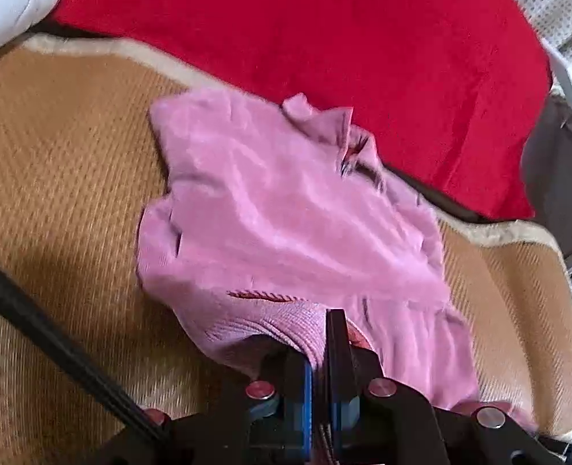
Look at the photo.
Could you figure out which of pixel column 169, row 0 and pixel column 378, row 290 is farther away? pixel column 169, row 0
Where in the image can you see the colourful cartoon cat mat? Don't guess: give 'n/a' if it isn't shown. n/a
How do pixel column 350, row 264 and pixel column 78, row 242 compare, which is closer to the camera? pixel column 78, row 242
